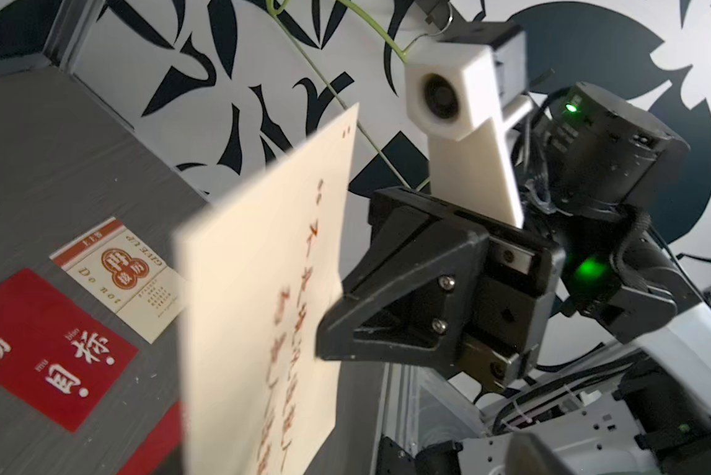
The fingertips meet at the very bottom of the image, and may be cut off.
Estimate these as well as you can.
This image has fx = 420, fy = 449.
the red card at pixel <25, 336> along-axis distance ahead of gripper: 250mm.
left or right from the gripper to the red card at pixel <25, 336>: Left.
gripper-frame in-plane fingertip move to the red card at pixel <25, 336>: Left by 316mm, then down by 185mm.
